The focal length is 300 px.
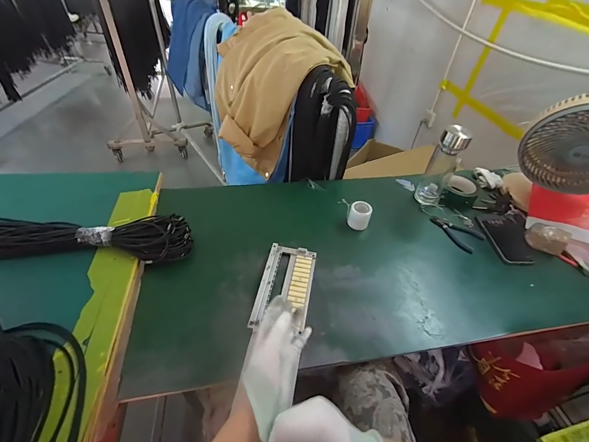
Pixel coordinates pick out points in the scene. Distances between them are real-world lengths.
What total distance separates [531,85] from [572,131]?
71.1 cm

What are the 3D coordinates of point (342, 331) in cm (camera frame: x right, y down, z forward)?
(8.8, 20.3, 54.7)

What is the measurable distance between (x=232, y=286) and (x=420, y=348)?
0.373 m

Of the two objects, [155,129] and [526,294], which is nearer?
[526,294]

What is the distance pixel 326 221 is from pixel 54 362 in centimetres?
56.9

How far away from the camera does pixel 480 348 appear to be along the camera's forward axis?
0.780 m

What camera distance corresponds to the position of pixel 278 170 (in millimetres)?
990

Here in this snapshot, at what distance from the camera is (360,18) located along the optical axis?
1.030 metres

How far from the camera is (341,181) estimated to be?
0.856 meters

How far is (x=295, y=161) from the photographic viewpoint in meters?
0.951

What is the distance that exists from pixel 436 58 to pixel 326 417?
1904 mm

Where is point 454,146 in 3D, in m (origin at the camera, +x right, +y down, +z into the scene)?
(0.367, -0.171, 0.687)

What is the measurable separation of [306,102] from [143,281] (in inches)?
22.97

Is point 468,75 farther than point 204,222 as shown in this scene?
Yes

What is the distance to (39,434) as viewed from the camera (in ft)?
1.285

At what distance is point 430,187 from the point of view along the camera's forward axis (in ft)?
2.701

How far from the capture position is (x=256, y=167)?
99.4 centimetres

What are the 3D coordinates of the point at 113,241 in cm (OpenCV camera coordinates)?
(-37.0, 4.2, 60.6)

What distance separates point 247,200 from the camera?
713 millimetres

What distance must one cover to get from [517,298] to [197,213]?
0.720 metres

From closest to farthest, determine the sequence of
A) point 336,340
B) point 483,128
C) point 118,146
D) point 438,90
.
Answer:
point 336,340 < point 483,128 < point 438,90 < point 118,146

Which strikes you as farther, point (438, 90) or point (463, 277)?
point (438, 90)

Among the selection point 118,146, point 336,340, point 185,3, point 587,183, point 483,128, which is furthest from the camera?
point 118,146
